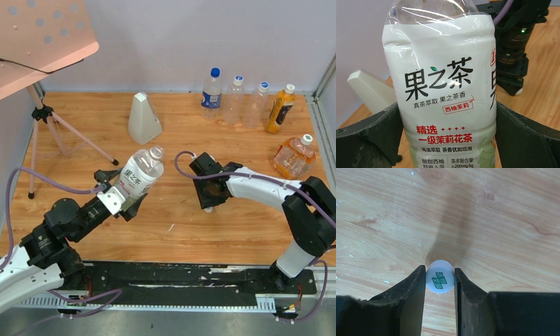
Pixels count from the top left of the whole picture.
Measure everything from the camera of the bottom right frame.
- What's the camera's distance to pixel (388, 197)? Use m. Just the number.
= 0.124
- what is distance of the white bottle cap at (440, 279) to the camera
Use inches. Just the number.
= 5.4
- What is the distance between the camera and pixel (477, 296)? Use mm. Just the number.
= 77
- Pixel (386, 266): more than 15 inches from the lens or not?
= nope
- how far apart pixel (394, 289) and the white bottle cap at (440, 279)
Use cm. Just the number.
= 5.6
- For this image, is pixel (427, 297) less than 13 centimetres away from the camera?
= nope
